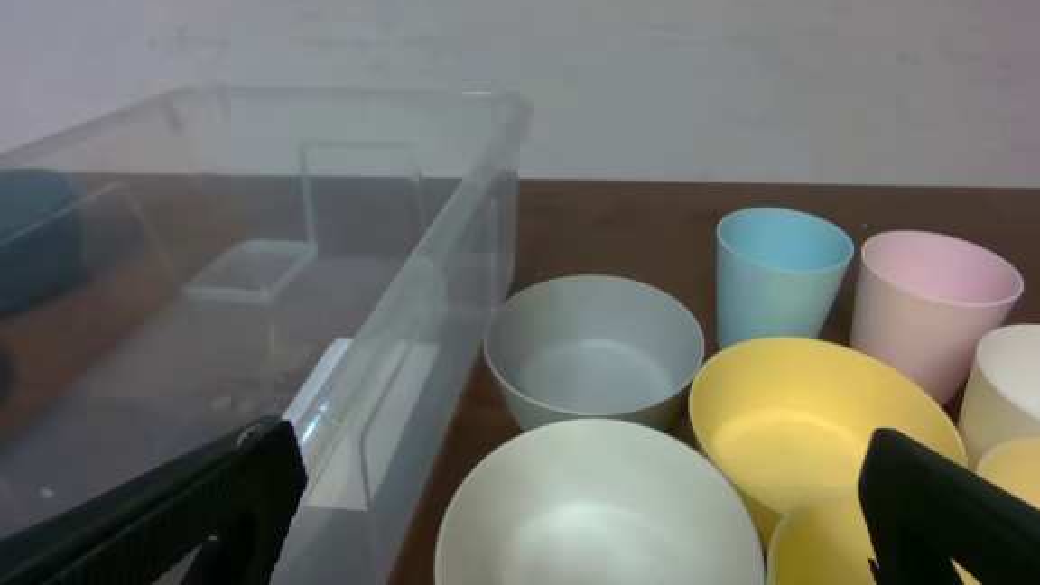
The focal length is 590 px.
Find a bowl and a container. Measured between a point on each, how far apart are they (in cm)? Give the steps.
Bowl: at (596, 504), depth ≈ 27.0 cm
Container: at (295, 213), depth ≈ 47.2 cm
Gap in the image plane ≈ 27.9 cm
Depth gap = 47.2 - 27.0 = 20.2 cm
Straight-line distance = √(gap in the image plane² + depth gap²) = √(27.9² + 20.2²) = 34.4 cm
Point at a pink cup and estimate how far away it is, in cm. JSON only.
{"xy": [928, 333], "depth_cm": 29.9}
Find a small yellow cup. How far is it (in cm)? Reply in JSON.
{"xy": [791, 396], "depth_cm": 33.1}
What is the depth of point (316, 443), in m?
0.157
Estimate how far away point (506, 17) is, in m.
0.540
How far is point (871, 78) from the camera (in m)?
0.554
